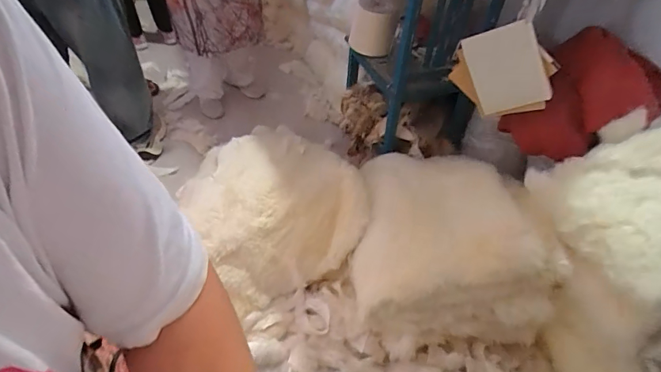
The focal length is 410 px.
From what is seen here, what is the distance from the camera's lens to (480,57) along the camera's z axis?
1115 millimetres

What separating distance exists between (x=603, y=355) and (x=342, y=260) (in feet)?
2.38

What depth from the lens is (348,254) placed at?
1295mm

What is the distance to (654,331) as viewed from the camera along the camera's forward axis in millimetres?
886

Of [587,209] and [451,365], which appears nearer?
[587,209]

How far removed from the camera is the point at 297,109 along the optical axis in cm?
189.4

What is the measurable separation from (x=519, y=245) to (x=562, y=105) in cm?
43.0

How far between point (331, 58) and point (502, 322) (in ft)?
4.40

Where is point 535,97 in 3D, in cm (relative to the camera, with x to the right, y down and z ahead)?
(55.8, -24.1, 111.3)

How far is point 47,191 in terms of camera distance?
0.693 feet

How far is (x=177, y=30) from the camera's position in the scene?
161.1 centimetres

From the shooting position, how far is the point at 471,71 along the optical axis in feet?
3.80

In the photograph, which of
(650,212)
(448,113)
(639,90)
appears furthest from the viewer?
(448,113)

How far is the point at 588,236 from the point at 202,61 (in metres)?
1.66

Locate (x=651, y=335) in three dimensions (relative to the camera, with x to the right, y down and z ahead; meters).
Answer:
(0.706, 0.329, 0.899)

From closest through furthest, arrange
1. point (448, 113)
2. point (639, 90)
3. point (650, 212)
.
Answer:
point (650, 212)
point (639, 90)
point (448, 113)

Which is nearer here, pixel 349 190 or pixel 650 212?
pixel 650 212

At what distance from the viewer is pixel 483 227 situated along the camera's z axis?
1.17m

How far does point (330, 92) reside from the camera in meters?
1.97

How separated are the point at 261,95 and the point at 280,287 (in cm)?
104.0

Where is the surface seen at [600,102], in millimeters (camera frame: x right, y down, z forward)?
(738, -229, 1117)

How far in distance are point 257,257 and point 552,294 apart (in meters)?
0.83

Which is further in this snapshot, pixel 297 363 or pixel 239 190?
pixel 239 190
